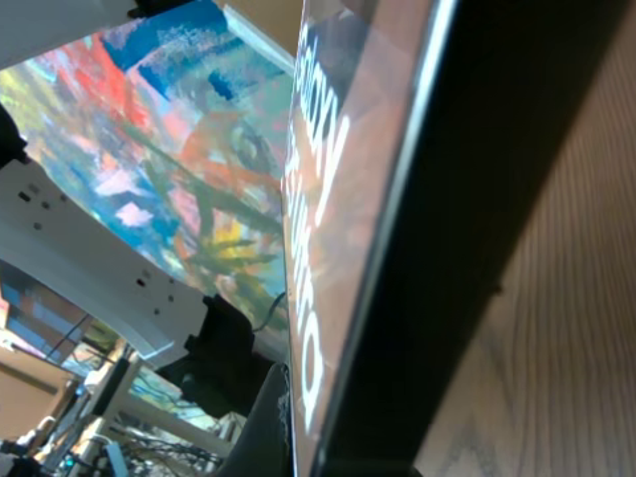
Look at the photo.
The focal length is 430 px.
- What's the range from the camera to the spot at (263, 440) in inches?
- Roughly 2.5 inches.
- How far off is the spot at (194, 396) from whoever took this picture in inches?
- Roughly 15.2 inches.
- Relative to the camera, is the spot at (520, 296) nearer than the spot at (102, 134)? Answer yes or no.
- Yes.
